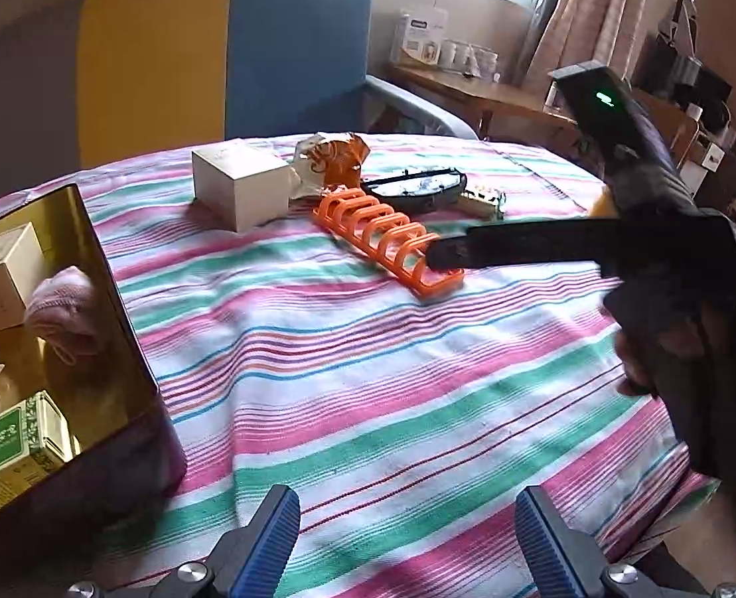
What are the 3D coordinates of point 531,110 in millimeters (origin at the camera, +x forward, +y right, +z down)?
(1003, 434, -554)

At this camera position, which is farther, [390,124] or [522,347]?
[390,124]

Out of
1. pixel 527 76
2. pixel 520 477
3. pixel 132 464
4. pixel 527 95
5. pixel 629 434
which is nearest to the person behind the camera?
pixel 132 464

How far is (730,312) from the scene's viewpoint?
11.4 centimetres

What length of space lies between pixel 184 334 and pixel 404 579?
0.18m

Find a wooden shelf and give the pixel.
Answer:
(480,83)

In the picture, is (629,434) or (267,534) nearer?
(267,534)

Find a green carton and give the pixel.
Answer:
(4, 456)

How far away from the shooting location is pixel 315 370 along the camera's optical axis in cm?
21.7

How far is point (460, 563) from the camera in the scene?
142 millimetres

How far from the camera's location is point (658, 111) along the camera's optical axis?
1.58 meters

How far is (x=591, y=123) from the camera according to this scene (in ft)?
0.50

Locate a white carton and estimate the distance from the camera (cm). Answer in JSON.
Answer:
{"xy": [239, 184], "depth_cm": 30.0}

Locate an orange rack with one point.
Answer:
[387,233]

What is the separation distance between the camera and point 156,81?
2.568 ft

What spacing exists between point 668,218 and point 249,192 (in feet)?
0.93

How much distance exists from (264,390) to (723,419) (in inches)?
9.01

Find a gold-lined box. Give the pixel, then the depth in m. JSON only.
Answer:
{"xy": [102, 291], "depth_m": 0.193}

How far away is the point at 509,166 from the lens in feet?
1.86

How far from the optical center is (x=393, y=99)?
3.008 ft

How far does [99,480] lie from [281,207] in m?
0.27

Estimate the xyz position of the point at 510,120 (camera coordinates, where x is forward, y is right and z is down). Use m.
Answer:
(1.408, 0.517, -0.713)
